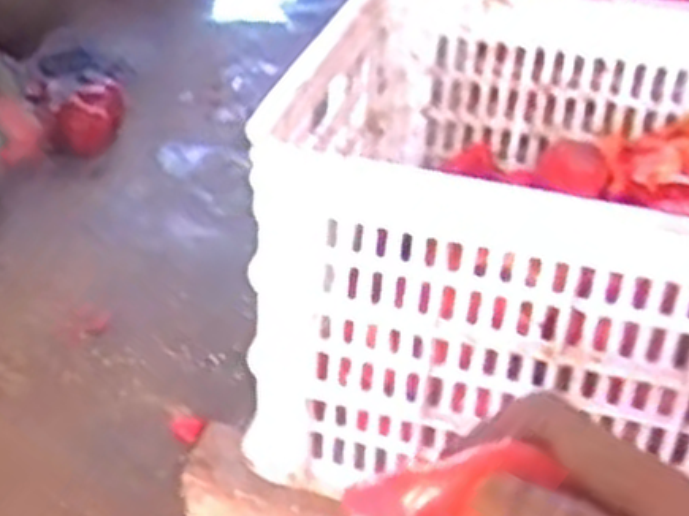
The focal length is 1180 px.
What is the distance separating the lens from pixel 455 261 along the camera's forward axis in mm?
773

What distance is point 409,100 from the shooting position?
1.122 m

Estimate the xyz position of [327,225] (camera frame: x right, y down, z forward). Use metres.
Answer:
(-0.014, -0.021, 0.793)

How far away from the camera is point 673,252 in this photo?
2.357ft

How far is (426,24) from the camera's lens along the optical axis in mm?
1092

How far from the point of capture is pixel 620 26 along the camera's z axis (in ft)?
3.314

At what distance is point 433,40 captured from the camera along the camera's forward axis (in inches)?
43.16

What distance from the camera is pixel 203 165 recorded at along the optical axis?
5.751 feet

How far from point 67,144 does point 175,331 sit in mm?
533

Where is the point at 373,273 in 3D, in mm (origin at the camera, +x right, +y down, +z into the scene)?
(17, 11, 799)

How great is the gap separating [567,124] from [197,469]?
45.1 cm

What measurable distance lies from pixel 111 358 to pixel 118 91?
66.5cm

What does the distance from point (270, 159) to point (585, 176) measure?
313 millimetres

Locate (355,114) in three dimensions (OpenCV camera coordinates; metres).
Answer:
(0.006, -0.122, 1.043)

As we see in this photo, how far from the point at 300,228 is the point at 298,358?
0.349ft

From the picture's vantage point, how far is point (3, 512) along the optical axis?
1.103 m

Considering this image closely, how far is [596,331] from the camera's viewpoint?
0.777 metres

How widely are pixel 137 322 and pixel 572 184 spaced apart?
0.629 meters
